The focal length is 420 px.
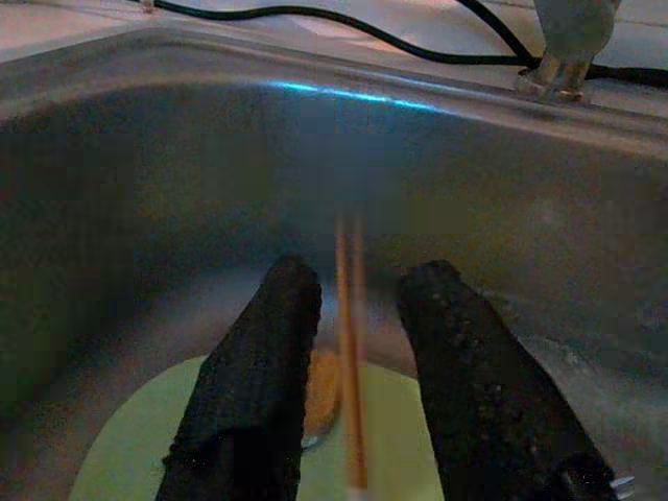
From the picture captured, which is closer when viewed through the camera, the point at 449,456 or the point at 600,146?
the point at 449,456

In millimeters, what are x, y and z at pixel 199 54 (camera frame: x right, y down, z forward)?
(-83, -120, 259)

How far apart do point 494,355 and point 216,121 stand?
225 mm

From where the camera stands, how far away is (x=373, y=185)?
10.55 inches

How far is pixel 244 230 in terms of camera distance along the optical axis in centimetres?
28.7

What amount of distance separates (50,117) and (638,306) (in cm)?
34.3

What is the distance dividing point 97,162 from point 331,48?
17.0cm

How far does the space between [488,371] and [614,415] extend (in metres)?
0.285

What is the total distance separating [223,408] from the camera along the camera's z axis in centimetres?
6.0

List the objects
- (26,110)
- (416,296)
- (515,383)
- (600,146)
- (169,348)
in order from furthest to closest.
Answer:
1. (169,348)
2. (600,146)
3. (26,110)
4. (416,296)
5. (515,383)

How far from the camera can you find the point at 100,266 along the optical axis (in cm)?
23.7

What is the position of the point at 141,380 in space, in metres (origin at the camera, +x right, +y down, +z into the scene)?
(-0.120, 0.083, 0.260)

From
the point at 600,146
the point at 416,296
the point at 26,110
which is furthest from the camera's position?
the point at 600,146

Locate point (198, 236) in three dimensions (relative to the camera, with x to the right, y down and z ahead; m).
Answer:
(-0.089, -0.007, 0.278)

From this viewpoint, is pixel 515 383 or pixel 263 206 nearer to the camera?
pixel 515 383

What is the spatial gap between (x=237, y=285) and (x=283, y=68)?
0.490 feet

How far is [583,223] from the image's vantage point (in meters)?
0.244

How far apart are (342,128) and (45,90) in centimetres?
15.3

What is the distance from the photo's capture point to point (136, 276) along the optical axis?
0.259 meters

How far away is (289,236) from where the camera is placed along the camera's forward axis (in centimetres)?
29.5

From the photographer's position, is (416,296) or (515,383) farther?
(416,296)

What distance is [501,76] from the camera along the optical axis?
0.271 m

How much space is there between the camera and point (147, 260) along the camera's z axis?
26.1 cm
